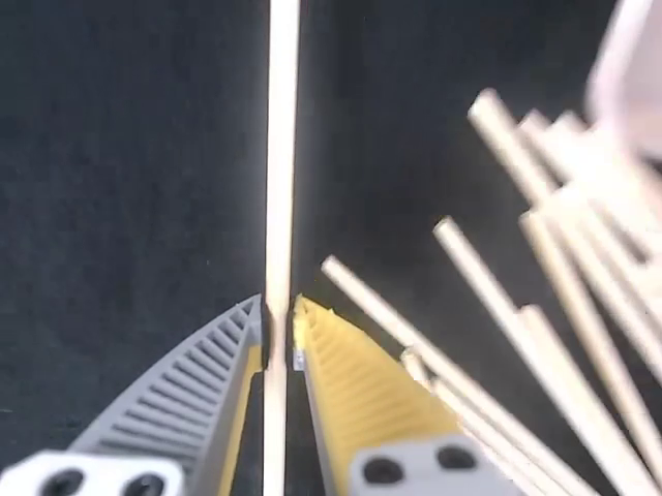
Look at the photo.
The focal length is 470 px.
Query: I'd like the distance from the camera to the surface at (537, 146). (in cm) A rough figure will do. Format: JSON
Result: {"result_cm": 15}
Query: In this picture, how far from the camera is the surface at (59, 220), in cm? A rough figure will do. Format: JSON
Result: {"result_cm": 14}
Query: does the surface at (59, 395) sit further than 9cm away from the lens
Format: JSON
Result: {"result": true}
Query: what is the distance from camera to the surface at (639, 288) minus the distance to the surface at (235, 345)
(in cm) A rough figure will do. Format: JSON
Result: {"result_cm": 5}
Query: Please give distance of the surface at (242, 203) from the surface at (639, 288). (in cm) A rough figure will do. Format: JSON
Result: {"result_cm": 14}
